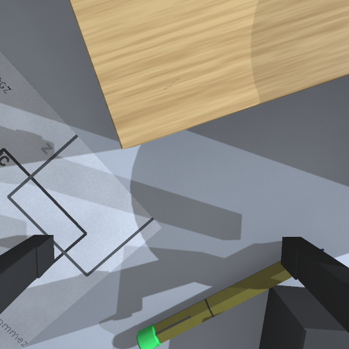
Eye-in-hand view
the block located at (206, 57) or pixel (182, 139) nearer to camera the block located at (206, 57)
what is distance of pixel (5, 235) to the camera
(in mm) roughly 128 mm
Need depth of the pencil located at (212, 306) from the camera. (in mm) roughly 130 mm
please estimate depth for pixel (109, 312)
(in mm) roughly 137 mm
